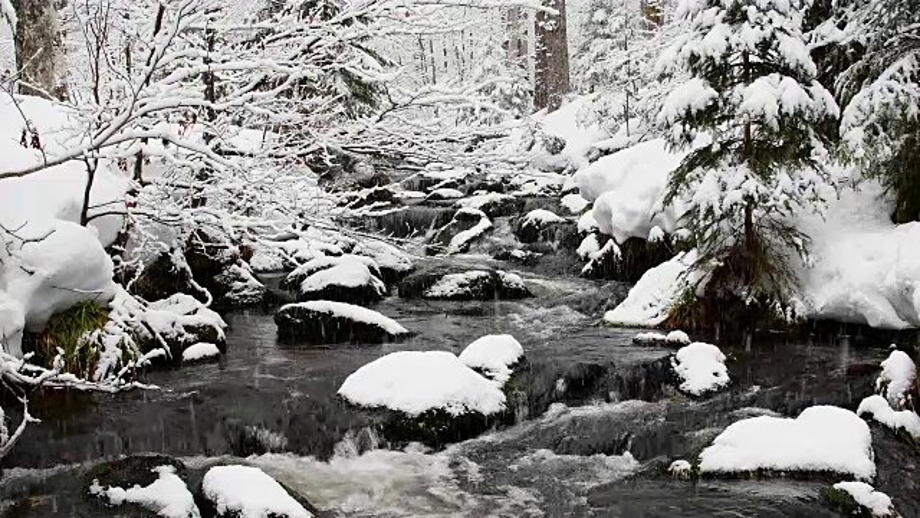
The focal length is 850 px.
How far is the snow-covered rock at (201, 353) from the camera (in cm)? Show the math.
Edge pixels: (181, 356), (220, 349)
True size ≈ 41.5 cm
Apparent size = sqrt((220 - 181)^2 + (356 - 349)^2) = 40 px
Depth = focal length * true size / apparent size = 850 * 41.5 / 40 = 881.9 cm
